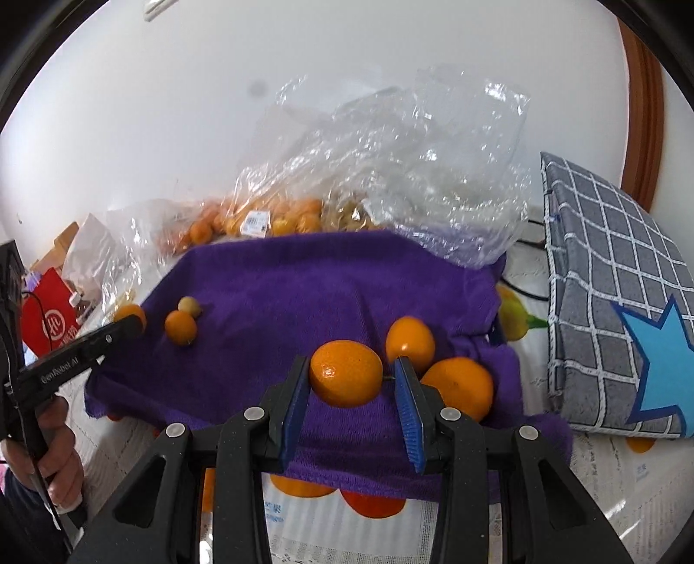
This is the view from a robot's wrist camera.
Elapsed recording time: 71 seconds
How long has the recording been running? 71 seconds
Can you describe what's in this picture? A black gripper with blue pads is at an orange citrus fruit over a purple towel, with more fruit, clear plastic bags and a grey checked item with a blue star around it.
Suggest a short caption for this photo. Gripper reaching for citrus fruit
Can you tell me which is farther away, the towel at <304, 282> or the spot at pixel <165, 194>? the spot at pixel <165, 194>
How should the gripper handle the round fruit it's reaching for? Close the jaws gently around its middle so the skin isn't bruised or split.
